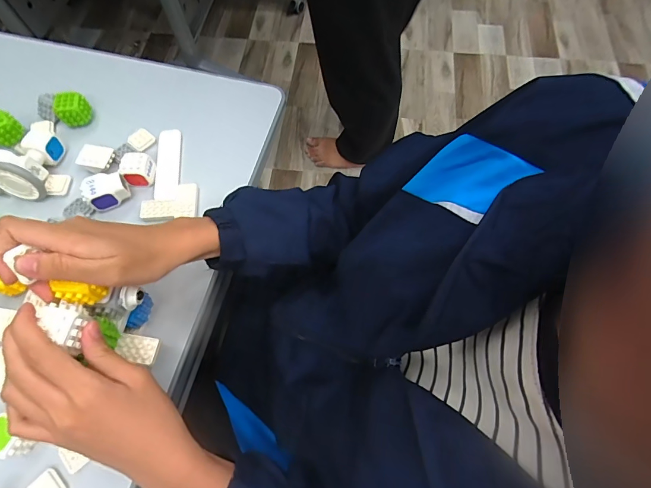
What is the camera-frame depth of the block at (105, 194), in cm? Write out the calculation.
Edge pixels: (80, 192), (131, 192)
Physical span across the view ≈ 5.9 cm
Span in the image = 131 - 80 = 51 px
Focal length ≈ 370 px
Depth = focal length × physical span / span in the image = 370 × 5.9 / 51 = 42.8 cm
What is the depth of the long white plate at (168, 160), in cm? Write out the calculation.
Edge pixels: (171, 129), (165, 200)
Physical span across the view ≈ 9.1 cm
Span in the image = √((171 - 165)² + (200 - 129)²) = 71 px
Depth = focal length × physical span / span in the image = 370 × 9.1 / 71 = 47.4 cm
